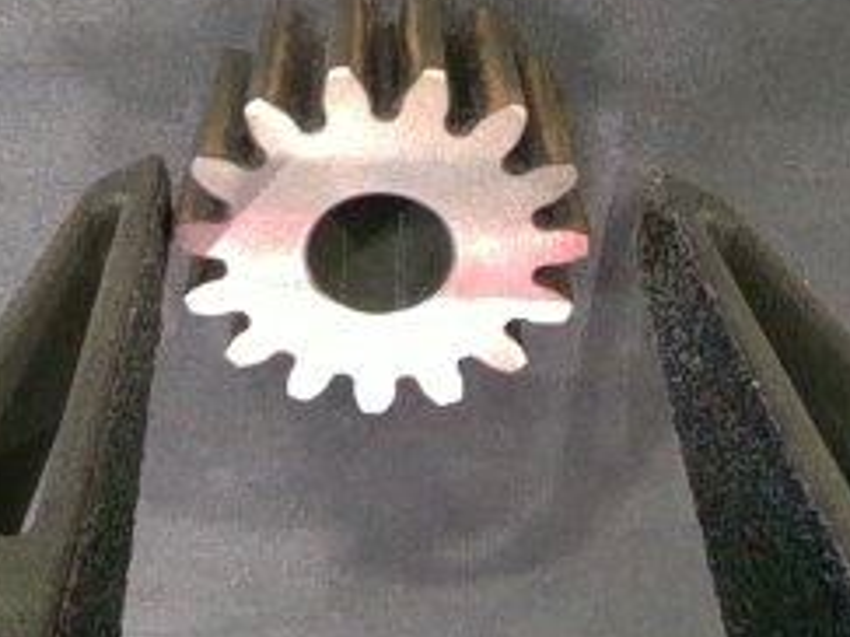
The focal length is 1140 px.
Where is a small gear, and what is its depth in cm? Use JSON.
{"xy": [365, 285], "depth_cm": 12.0}
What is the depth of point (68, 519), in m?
0.08
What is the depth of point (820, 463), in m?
0.08
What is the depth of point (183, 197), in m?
0.12
